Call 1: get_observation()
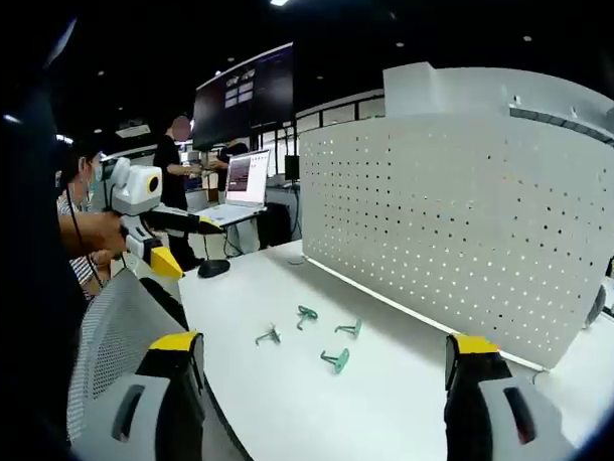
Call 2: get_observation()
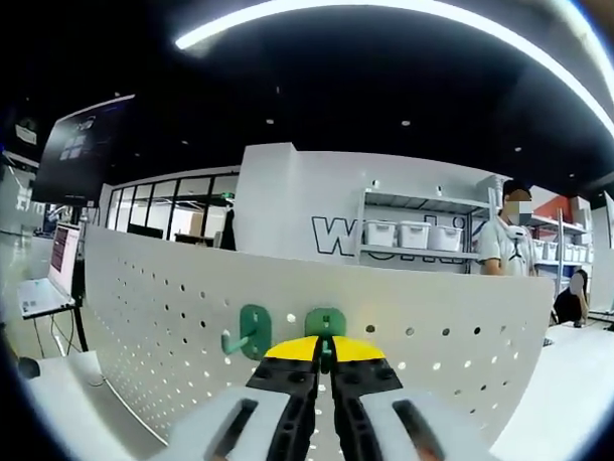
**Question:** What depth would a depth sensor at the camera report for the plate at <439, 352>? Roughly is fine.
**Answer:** about 10 cm

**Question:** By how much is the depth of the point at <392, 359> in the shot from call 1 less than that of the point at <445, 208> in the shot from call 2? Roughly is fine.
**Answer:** 191 cm

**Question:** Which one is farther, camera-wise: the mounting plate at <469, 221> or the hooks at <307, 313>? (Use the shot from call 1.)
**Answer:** the hooks

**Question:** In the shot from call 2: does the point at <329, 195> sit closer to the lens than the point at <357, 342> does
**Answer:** no

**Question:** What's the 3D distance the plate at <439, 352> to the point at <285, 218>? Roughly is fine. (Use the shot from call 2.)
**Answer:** about 261 cm

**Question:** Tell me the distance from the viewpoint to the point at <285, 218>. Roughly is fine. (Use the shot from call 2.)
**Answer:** about 268 cm

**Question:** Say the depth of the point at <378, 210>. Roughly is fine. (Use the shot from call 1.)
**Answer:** about 39 cm

